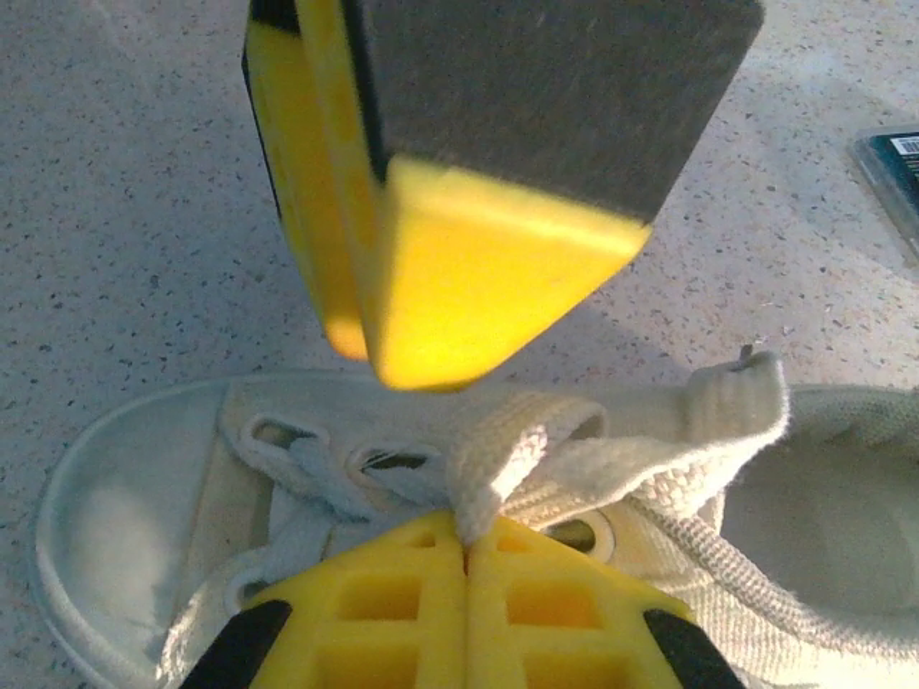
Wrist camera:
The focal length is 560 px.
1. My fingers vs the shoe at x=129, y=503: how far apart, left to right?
Probably 79 millimetres left.
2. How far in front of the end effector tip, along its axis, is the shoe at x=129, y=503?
30 millimetres along the approach axis.
